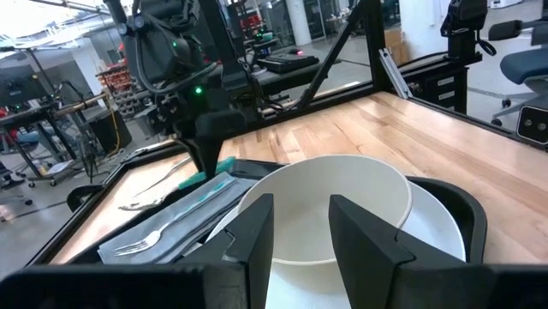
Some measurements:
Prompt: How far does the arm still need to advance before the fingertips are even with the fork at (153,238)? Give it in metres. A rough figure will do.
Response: 0.24 metres.

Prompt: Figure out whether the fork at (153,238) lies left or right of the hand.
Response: Left.

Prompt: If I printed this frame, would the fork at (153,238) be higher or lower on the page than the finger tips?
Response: Lower.

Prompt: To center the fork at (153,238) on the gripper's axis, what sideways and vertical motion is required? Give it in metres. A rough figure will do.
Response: Left 0.19 metres; down 0.19 metres.

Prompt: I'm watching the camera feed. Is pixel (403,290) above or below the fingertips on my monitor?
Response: Below.

